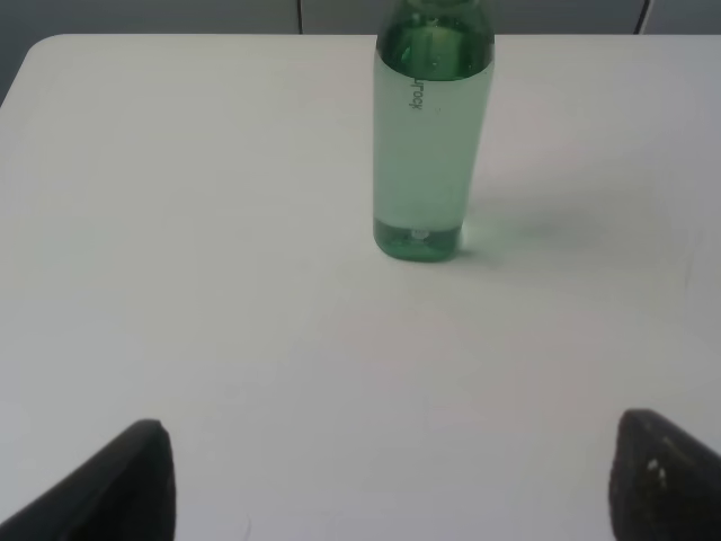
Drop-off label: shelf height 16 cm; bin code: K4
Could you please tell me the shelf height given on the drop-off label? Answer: The shelf height given is 16 cm.
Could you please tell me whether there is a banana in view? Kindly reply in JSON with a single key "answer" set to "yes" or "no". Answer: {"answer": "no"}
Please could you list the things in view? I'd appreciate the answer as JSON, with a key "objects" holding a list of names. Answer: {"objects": ["green bottle", "white tabletop", "dark gripper fingers"]}
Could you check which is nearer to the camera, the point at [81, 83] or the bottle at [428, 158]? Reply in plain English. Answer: The bottle at [428, 158] is closer to the camera.
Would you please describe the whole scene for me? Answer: A translucent green object stands near the far edge of a plain white surface, with its top cut off by the photo's edge. The rest of the surface is empty, and a grey area lies beyond it. Two dark gripper fingers show at the bottom corners.
